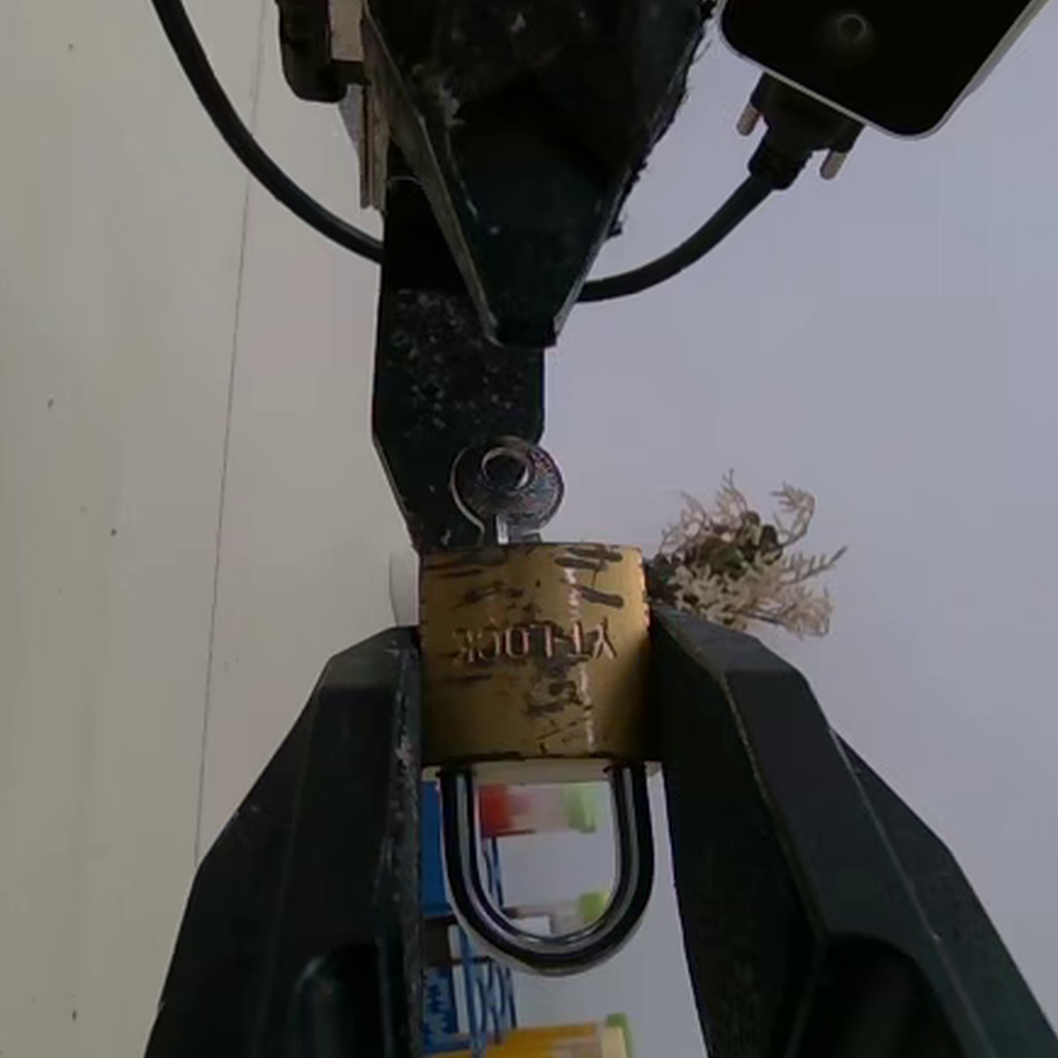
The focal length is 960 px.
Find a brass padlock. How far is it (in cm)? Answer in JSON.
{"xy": [531, 638], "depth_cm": 9.5}
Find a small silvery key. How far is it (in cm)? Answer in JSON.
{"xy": [507, 490], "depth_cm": 10.9}
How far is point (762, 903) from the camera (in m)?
0.07
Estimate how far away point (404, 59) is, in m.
0.10
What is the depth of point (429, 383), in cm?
12.3
